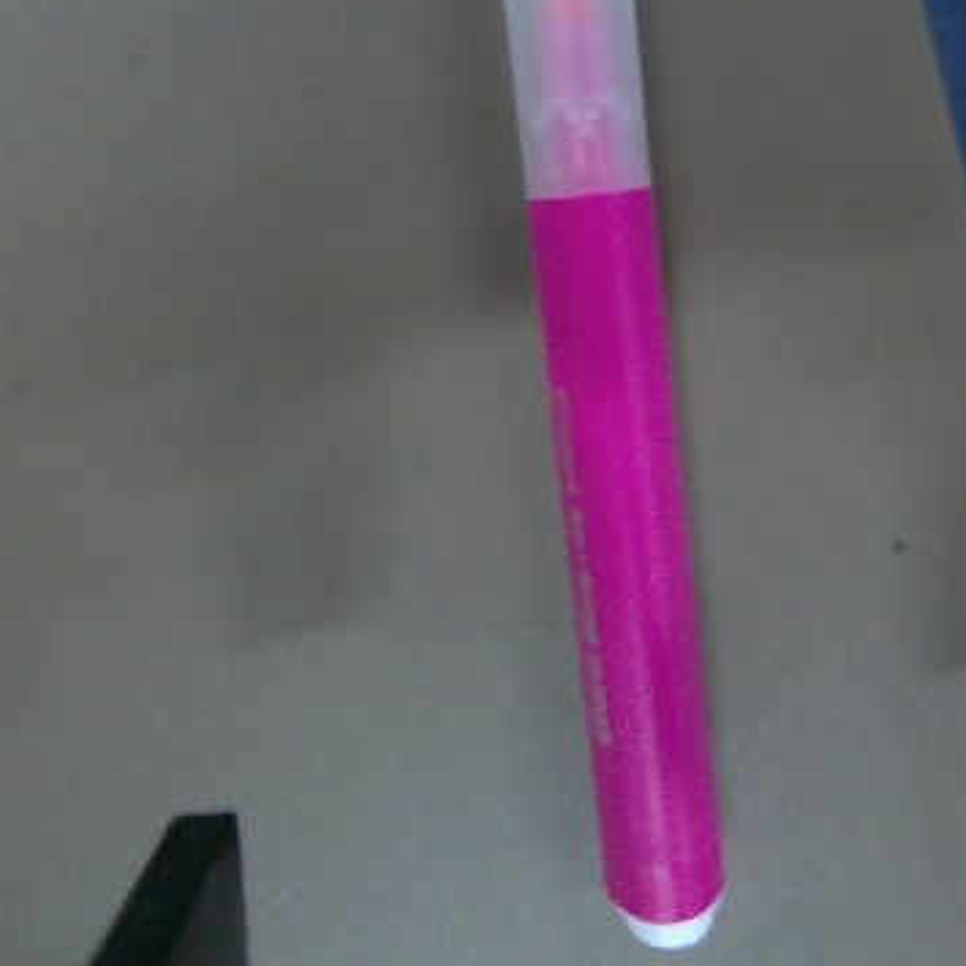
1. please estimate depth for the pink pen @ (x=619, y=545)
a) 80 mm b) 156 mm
b) 156 mm
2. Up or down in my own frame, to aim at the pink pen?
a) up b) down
a) up
